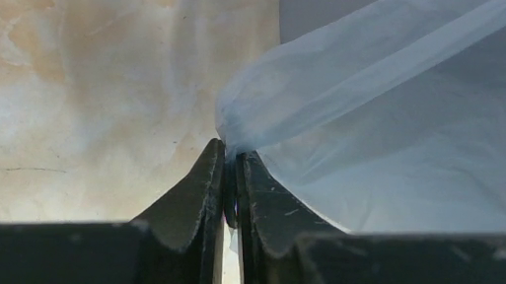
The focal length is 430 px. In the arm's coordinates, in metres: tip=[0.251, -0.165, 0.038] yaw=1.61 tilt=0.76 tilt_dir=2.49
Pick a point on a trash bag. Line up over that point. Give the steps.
Trash bag: pixel (439, 116)
Where the gripper would land: (197, 129)
Offset right in the image: about 0.100 m
Offset up in the image: about -0.001 m
Image right, in the arm's axes = (cos(yaw), sin(yaw)) = (cos(1.61), sin(1.61)) = (-0.039, 0.999)
Image up, in the arm's axes = (-sin(yaw), cos(yaw)) = (-0.999, -0.039)
Move = offset right * image right + offset up * image up = 0.100 * (-0.039, 0.999) + (-0.001) * (-0.999, -0.039) = (-0.003, 0.100) m
Target = tip + move = (0.251, -0.165) + (-0.003, 0.100) = (0.248, -0.065) m
Length of the move = sqrt((-0.003)^2 + 0.100^2) = 0.100 m
Lined up already (within 0.02 m)? 0.100 >= 0.02, so no
